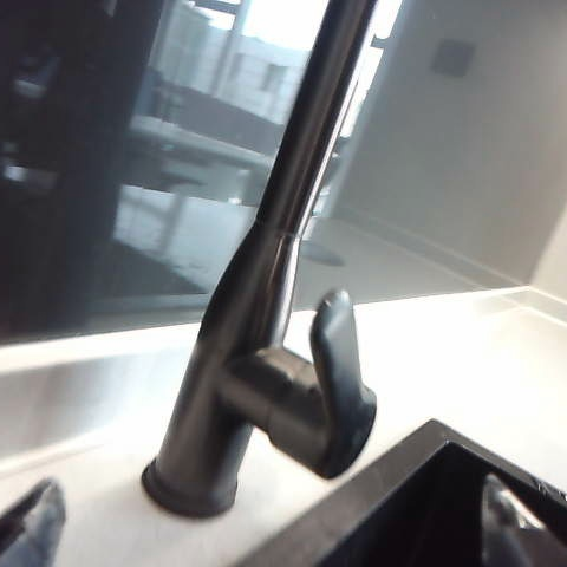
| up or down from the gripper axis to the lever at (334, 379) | down |
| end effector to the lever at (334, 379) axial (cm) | 8 |
